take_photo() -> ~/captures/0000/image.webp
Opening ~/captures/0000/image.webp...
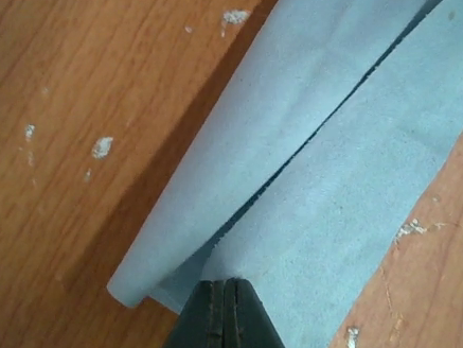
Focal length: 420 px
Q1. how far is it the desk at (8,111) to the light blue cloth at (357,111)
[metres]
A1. 0.088 metres.

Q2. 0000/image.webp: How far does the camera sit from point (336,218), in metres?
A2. 0.110 metres.

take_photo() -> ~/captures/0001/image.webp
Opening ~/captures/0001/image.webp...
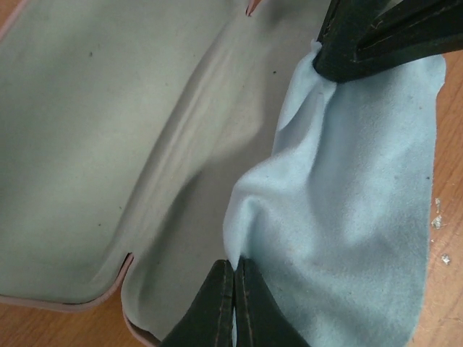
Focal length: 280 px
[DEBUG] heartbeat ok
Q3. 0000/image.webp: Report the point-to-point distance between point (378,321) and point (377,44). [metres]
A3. 0.075 metres.

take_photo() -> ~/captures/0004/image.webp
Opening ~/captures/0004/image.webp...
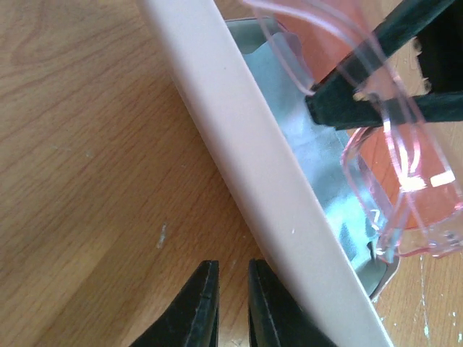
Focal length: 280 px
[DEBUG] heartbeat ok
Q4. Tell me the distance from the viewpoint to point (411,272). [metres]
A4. 0.191 metres.

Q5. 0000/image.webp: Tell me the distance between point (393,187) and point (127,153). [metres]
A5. 0.071 metres.

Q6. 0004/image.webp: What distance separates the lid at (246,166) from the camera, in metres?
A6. 0.068 metres.

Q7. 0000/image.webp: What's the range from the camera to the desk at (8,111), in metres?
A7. 0.099 metres.

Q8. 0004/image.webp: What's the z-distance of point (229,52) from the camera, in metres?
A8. 0.071 metres.

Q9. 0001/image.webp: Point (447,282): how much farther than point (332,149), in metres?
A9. 0.020 metres.

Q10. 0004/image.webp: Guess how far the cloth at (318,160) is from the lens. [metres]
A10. 0.145 metres.

